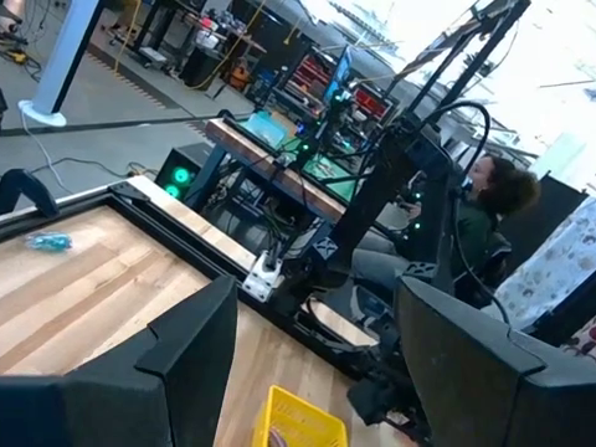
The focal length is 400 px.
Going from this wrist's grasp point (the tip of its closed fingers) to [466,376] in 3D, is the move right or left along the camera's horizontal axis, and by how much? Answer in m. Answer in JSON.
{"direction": "right", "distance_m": 0.024}

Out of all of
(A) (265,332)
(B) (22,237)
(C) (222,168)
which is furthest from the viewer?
(C) (222,168)

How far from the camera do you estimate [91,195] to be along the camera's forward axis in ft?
2.177

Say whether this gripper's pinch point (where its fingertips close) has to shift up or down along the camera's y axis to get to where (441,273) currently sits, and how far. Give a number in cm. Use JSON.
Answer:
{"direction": "down", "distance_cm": 4.5}

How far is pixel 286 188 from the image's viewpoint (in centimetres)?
169.7

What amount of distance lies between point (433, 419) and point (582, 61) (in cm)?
496.9

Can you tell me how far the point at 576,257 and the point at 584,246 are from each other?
0.330 ft

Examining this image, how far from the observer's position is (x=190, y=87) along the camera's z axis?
17.233 ft

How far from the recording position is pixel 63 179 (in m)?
2.238

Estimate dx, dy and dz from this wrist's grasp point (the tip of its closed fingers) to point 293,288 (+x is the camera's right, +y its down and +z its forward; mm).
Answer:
(-15, 94, 592)

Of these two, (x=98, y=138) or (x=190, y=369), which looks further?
(x=98, y=138)

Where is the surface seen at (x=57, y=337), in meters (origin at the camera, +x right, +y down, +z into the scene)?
(-0.267, 0.126, 0.434)

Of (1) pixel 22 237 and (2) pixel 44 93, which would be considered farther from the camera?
(2) pixel 44 93

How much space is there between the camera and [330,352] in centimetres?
71.0

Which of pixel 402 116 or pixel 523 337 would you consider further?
pixel 402 116

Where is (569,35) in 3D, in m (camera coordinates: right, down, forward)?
(2.570, -1.785, 3.881)

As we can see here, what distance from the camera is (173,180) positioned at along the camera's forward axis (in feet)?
7.314

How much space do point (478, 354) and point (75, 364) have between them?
0.462m

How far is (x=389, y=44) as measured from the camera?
457.7 cm

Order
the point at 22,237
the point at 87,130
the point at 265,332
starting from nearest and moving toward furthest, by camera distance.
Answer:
the point at 22,237 → the point at 265,332 → the point at 87,130

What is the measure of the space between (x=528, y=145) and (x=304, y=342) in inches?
176.22

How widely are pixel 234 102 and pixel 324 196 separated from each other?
386.3 centimetres

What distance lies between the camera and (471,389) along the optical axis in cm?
7.2

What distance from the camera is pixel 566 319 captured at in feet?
2.045

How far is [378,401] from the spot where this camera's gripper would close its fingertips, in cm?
51.6

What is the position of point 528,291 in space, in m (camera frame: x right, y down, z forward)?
(1.945, 0.573, 3.443)

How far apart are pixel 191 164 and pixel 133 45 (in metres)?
3.646
